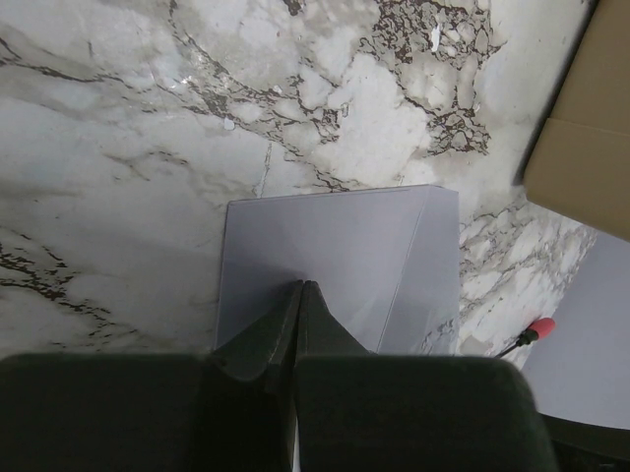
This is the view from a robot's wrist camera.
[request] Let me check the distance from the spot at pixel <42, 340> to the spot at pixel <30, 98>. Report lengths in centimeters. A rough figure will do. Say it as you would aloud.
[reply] Six centimetres.
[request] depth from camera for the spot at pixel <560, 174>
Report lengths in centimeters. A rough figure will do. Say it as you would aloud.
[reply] Twenty-four centimetres.
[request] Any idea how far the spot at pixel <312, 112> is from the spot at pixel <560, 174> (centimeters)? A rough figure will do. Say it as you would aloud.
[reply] Nineteen centimetres.
